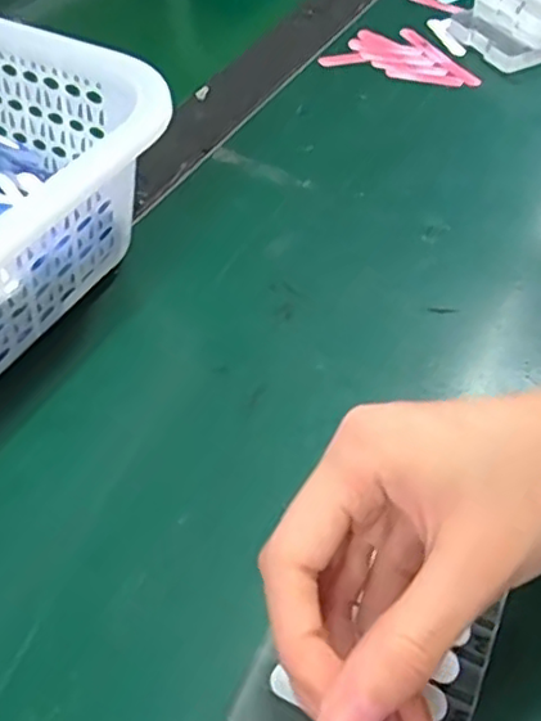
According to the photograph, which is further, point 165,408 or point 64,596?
point 165,408

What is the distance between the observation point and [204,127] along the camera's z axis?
429 mm

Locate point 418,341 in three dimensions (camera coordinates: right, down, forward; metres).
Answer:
(0.068, -0.009, 0.328)

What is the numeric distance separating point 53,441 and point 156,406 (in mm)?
41

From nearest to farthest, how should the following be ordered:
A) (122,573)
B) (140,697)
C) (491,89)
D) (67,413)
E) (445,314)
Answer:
(140,697) < (122,573) < (67,413) < (445,314) < (491,89)

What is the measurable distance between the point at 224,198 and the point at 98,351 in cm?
11.9

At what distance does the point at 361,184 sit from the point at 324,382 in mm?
140

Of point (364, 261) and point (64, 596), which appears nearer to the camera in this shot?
point (64, 596)

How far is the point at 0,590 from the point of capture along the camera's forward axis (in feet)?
0.854

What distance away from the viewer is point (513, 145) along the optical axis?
420 mm

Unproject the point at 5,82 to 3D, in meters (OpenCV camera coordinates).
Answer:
(-0.127, -0.134, 0.359)

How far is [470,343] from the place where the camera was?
327 mm

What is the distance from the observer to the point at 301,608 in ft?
0.589

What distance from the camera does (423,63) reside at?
478 mm

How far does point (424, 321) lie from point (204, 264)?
112mm

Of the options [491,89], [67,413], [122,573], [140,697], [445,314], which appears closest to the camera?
[140,697]

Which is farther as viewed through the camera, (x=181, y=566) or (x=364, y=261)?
(x=364, y=261)

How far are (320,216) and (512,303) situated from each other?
10.9 cm

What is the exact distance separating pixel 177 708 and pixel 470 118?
36.0 centimetres

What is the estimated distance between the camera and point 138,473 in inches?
11.26

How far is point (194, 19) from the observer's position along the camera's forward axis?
1.844 metres

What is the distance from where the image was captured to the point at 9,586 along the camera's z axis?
26.1cm

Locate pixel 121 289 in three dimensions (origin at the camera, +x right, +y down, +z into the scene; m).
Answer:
(-0.069, -0.034, 0.348)
